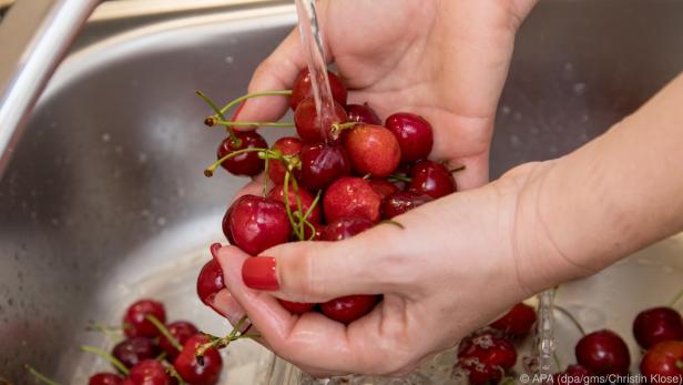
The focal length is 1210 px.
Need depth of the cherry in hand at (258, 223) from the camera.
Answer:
about 45.3 centimetres
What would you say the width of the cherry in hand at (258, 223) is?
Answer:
about 2.4 centimetres
